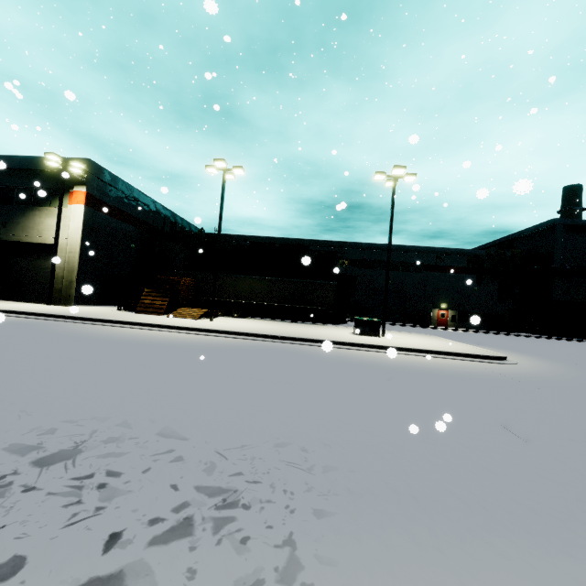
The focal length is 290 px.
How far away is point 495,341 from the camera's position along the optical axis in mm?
24578

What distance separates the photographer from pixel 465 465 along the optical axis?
3570 millimetres

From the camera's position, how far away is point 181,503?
2539mm

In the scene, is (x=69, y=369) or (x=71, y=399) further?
(x=69, y=369)

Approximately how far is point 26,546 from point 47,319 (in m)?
15.8

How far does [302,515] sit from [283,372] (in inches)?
202

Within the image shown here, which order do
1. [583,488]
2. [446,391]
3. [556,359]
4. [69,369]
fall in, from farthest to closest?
1. [556,359]
2. [446,391]
3. [69,369]
4. [583,488]

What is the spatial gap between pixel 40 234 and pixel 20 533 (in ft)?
87.8

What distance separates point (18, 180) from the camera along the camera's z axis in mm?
22266

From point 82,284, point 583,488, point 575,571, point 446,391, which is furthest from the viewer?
point 82,284

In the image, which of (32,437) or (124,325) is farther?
(124,325)

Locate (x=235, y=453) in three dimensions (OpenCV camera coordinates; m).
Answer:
(-0.67, 1.87, 3.41)

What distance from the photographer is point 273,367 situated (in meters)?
8.02

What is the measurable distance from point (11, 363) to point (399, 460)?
310 inches

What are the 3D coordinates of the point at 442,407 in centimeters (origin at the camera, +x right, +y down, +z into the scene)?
(294, 226, 576)

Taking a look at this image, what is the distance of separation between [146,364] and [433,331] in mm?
30890

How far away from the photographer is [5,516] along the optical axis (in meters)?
2.22

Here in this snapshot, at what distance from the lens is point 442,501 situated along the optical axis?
2846mm

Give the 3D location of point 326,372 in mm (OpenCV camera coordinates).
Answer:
(915, 2169, 8023)

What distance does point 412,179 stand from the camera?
59.0ft

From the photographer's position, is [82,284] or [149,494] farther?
[82,284]

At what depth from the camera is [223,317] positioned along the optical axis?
914 inches

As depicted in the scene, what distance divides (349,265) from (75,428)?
39.6 meters
